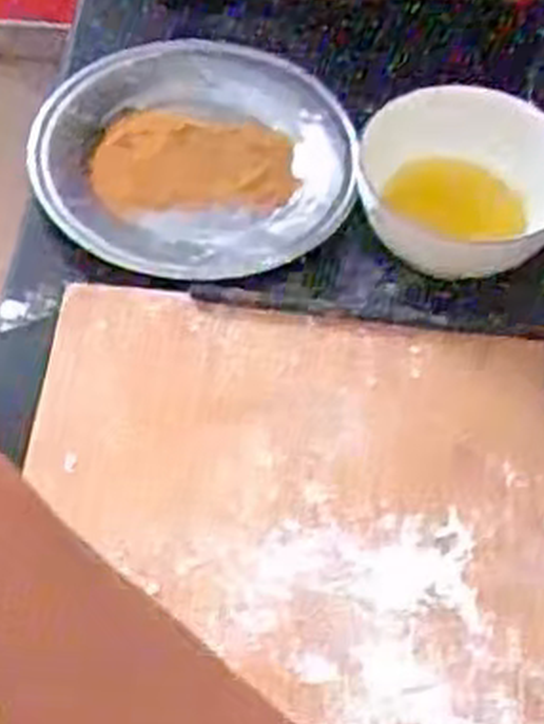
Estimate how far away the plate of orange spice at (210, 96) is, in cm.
72.4
